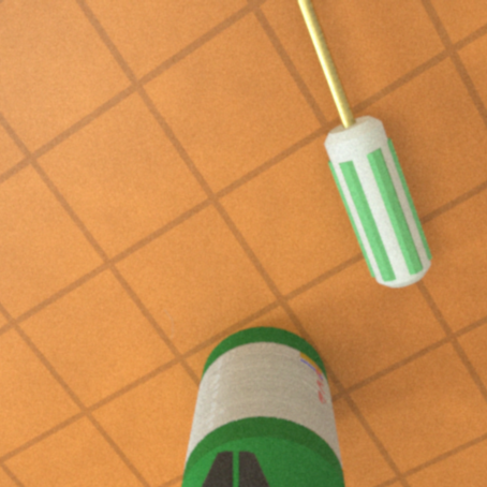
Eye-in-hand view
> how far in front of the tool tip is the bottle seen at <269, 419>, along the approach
approx. 7.0 centimeters
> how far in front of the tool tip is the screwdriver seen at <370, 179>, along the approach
approx. 11.7 centimeters
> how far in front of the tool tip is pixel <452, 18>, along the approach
approx. 13.9 centimeters
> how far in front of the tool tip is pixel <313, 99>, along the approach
approx. 14.0 centimeters
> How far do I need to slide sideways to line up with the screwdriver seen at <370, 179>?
right 4.7 centimeters
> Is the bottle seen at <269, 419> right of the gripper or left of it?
right
